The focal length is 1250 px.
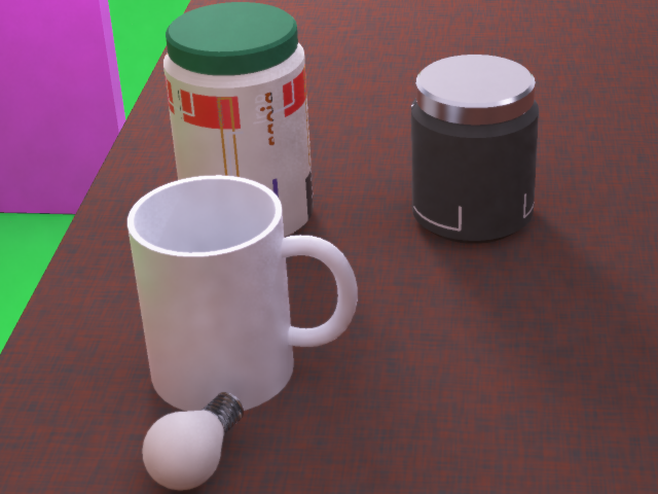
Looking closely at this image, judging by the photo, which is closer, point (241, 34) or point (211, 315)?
point (211, 315)

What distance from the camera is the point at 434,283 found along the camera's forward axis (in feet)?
2.42

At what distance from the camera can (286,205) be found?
2.516 feet

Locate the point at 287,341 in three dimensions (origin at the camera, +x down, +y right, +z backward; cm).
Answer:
(4.9, -2.2, -65.6)

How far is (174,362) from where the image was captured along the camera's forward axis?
0.64 m

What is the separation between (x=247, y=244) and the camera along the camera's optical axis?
60.1 cm

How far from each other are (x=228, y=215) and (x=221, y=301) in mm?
72

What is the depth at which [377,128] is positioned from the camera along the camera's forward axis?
90.6cm

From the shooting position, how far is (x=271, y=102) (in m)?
0.73

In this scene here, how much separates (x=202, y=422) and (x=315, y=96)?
0.41m

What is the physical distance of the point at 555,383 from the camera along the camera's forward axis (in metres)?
0.66

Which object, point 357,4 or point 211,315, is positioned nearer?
point 211,315

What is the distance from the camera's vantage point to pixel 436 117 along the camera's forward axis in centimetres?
73.3

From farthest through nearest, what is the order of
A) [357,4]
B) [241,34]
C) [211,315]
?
[357,4], [241,34], [211,315]

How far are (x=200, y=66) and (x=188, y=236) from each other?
4.15 inches

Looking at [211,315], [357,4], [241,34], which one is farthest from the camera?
[357,4]

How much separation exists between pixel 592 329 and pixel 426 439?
13.0cm

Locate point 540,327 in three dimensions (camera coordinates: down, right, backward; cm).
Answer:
(4.5, 11.8, -69.7)

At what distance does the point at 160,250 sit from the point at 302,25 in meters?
0.51

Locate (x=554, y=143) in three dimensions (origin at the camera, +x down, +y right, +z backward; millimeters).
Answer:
(-73, 159, -875)

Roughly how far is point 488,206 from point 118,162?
278mm

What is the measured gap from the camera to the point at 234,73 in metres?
0.71
